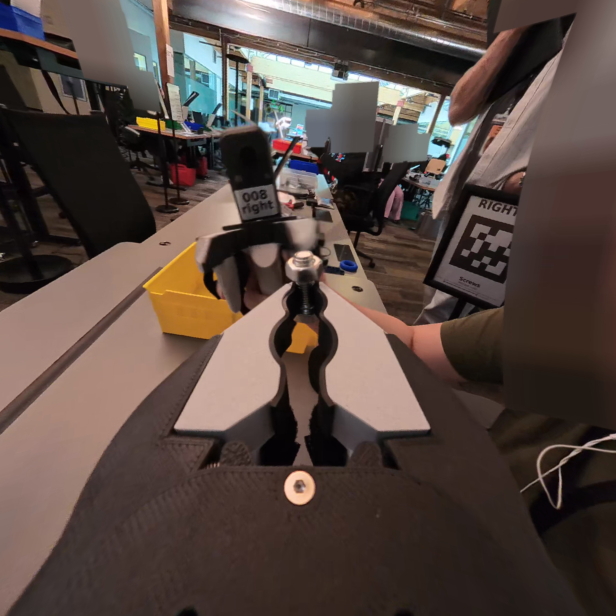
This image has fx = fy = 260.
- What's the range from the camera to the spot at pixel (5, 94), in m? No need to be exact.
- Approx. 2.21 metres.
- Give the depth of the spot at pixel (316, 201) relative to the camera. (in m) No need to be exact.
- Approx. 1.65 metres.
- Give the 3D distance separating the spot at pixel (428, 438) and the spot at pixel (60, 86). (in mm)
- Approx. 7253 millimetres.
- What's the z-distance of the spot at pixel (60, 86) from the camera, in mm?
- Approx. 4452 millimetres.
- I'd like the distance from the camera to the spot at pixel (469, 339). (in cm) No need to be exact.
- Approx. 37 centimetres.
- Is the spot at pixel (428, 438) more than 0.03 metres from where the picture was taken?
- Yes.
